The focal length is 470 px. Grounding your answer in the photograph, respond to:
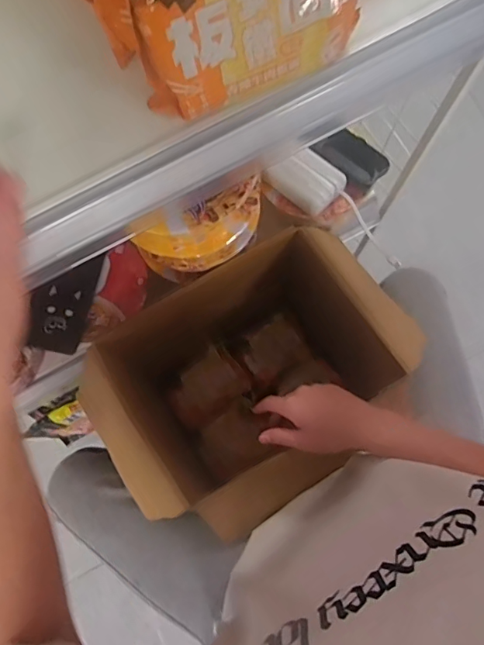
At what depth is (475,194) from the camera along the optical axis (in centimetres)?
127.5

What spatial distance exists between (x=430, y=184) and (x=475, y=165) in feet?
0.42

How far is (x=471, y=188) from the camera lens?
1275 millimetres

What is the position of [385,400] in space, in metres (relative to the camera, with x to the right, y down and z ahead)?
(0.168, 0.091, 0.548)

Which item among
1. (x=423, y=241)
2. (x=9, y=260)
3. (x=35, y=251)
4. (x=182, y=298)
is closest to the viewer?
(x=9, y=260)

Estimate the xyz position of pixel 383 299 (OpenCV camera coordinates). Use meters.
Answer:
(0.188, -0.030, 0.623)

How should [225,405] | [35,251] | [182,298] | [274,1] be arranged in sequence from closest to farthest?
[274,1] → [35,251] → [182,298] → [225,405]

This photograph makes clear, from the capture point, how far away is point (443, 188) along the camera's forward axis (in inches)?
50.44

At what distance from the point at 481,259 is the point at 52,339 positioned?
1.13m

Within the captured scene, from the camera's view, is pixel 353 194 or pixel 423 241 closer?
pixel 353 194

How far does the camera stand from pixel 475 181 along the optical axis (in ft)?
4.18

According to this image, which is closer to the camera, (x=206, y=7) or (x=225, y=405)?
(x=206, y=7)

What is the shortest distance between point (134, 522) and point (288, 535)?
0.640 feet

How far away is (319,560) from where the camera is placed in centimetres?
40.2

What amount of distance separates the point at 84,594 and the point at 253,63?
1159 mm

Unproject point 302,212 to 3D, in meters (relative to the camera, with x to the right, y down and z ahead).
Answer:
(0.082, -0.148, 0.628)

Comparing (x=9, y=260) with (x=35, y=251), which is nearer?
(x=9, y=260)

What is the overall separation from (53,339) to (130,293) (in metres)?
0.12

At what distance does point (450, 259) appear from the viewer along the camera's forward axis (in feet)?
4.20

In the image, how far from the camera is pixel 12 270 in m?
0.27

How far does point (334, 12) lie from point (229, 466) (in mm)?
663

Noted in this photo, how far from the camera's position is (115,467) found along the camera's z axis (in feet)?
1.99

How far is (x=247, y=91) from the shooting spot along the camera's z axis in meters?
0.33
